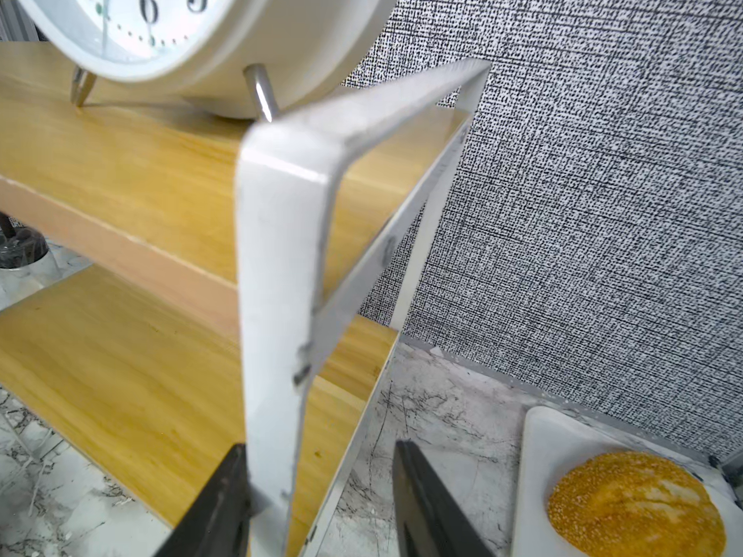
How far ahead of the fingertips, along the gripper's axis, is the clock @ (196, 47)?
A: 2.9 centimetres
B: 1.4 centimetres
A
Please give the horizontal and the vertical move that line up the jaws with the clock @ (196, 47).
A: left 3.1 centimetres, then down 9.8 centimetres
B: left 3.1 centimetres, then up 9.8 centimetres
C: right 3.1 centimetres, then down 9.8 centimetres
D: right 3.1 centimetres, then up 9.8 centimetres
B
how far forward must the claw go to be level with the white tray @ (560, 442)
A: 21.5 centimetres
B: 8.2 centimetres
C: 13.3 centimetres
A
